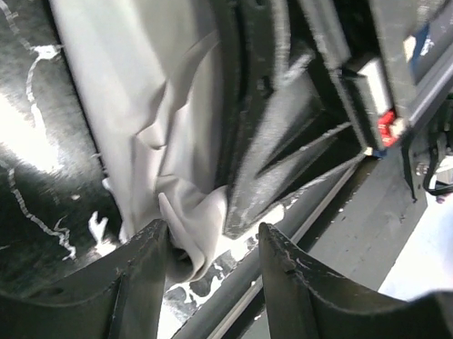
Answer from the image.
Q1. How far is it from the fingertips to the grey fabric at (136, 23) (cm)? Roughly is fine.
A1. 10

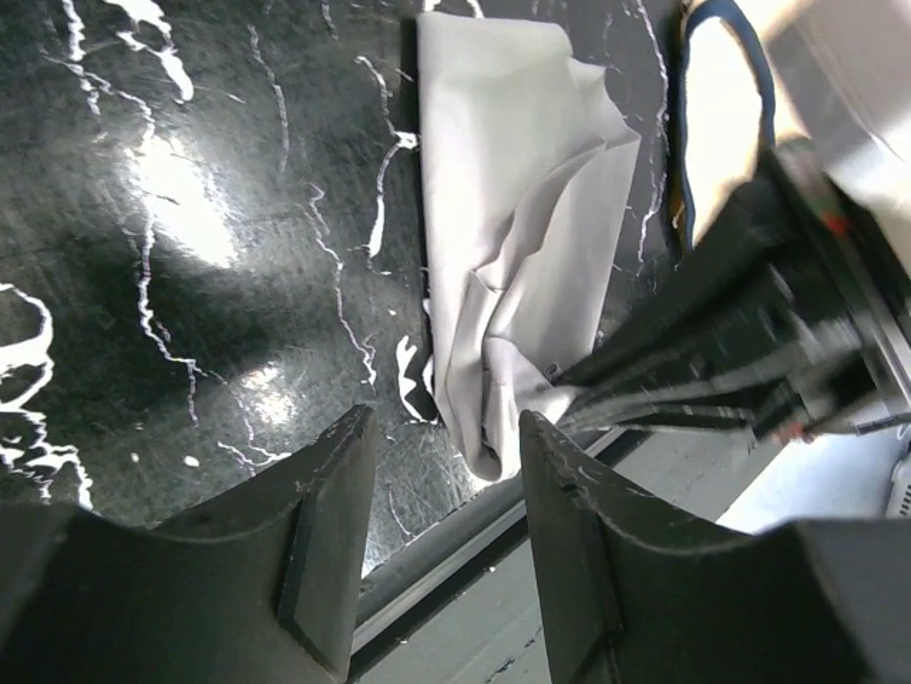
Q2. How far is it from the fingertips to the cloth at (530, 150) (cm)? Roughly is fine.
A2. 12

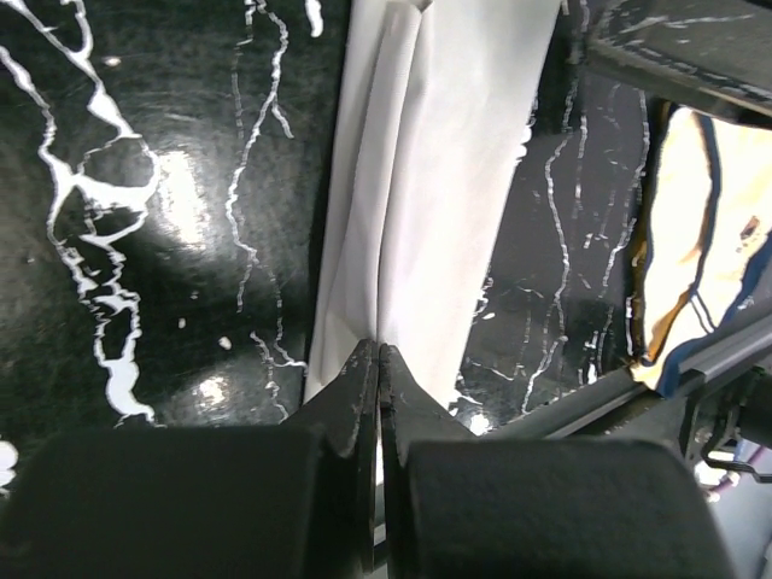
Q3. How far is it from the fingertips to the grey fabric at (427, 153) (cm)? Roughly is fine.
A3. 8

